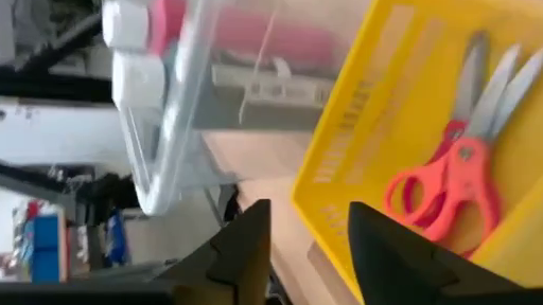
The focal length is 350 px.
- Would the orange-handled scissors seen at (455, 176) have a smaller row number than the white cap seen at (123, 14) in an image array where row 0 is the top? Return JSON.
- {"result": "no"}
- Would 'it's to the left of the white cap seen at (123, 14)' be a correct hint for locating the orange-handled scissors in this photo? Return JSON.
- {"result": "no"}
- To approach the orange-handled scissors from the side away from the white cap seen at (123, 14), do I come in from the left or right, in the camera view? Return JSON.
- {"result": "right"}
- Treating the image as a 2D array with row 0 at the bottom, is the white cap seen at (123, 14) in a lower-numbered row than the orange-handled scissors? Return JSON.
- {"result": "no"}
